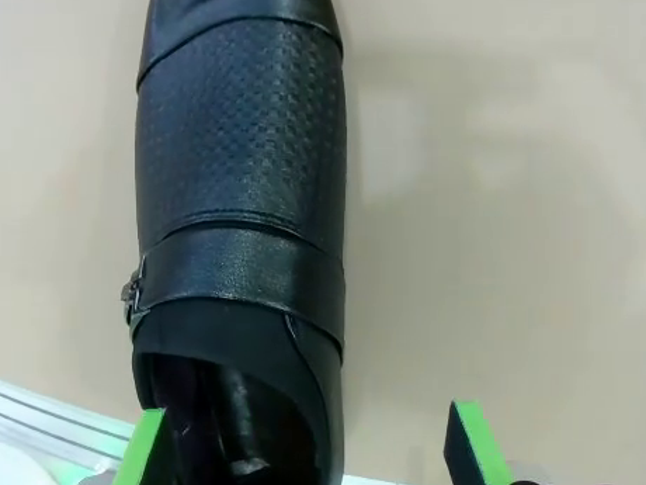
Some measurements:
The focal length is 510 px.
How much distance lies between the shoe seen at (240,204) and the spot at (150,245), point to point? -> 35 mm.
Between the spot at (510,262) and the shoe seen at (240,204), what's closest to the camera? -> The shoe seen at (240,204).
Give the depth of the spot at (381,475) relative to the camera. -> 258 mm.
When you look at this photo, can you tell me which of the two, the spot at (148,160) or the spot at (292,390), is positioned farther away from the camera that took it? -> The spot at (148,160).
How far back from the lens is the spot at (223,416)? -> 176 mm.
